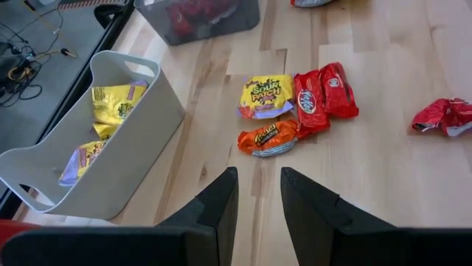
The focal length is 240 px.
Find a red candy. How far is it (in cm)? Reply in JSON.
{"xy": [313, 121], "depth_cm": 26.4}
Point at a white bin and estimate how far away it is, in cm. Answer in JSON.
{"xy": [97, 196], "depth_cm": 25.0}
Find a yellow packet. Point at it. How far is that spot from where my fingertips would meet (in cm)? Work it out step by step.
Where the fingertips would meet: at (260, 177), depth ≈ 11.0 cm
Yellow packet: at (268, 89), depth ≈ 30.4 cm
Forward = object depth - fingertip depth = 30.4 - 11.0 = 19.4 cm
Right of the fingertips ≈ 2.8 cm
Down from the fingertips ≈ -7.7 cm
Distance = √(forward² + right² + down²) = √(19.4² + 2.8² + (-7.7)²) = 21.1 cm
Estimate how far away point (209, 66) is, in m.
0.374
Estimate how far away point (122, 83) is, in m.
0.360
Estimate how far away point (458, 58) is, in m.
0.266
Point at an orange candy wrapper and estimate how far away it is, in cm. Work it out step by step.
Position in the image: (264, 142)
Opposite edges: (239, 148), (296, 132)
Apparent size = √((296 - 239)² + (148 - 132)²) = 59 px
True size ≈ 6.6 cm
Depth = focal length · true size / apparent size = 240 · 6.6 / 59 = 26.8 cm
